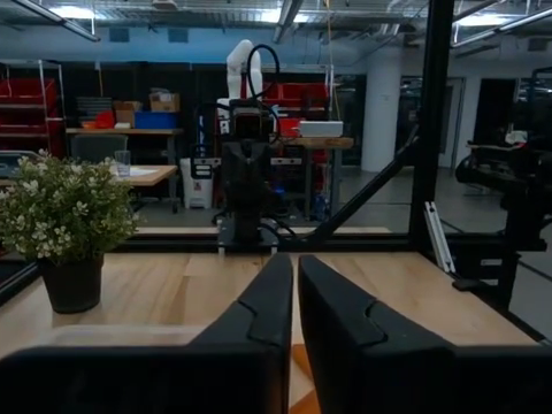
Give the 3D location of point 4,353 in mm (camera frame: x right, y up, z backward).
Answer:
(-330, -178, -431)

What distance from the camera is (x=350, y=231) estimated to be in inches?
35.34

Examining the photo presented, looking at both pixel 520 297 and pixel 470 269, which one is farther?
pixel 520 297

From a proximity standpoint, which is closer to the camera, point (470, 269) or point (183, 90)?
point (470, 269)

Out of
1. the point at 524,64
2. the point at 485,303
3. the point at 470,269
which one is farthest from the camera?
the point at 524,64

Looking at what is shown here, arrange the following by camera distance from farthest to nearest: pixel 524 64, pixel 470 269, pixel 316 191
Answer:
pixel 524 64
pixel 316 191
pixel 470 269

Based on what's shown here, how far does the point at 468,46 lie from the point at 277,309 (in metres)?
6.392

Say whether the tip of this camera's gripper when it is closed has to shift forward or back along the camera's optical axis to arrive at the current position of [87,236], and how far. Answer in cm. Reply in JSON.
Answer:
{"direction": "forward", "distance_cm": 35.7}

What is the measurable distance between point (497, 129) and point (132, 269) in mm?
6058

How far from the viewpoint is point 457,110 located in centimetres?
553.7

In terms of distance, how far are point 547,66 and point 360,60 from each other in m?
2.674

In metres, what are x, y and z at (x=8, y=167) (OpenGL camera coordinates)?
(-1.555, 0.230, -2.083)

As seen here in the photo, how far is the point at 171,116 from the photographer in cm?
457.9

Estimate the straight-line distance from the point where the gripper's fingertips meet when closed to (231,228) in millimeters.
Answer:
735

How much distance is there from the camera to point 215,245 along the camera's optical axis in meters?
0.788

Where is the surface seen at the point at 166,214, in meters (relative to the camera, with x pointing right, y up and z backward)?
(-1.343, -0.092, -4.484)

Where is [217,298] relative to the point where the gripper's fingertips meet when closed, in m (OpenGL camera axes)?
(-0.098, -0.125, -0.476)

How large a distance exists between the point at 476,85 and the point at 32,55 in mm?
6253

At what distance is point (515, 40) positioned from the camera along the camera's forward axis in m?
5.367

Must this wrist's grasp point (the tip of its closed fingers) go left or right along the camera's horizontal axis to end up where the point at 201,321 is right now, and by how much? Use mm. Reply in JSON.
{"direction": "left", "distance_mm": 110}

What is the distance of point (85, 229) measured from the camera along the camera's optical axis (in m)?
0.462

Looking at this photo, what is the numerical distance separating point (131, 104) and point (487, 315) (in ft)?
16.383

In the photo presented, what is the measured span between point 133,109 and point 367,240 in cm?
462.5

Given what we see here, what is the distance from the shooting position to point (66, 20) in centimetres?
484.5

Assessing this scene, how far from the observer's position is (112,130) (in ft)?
15.140

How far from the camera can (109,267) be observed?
2.289ft

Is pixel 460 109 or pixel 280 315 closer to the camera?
pixel 280 315
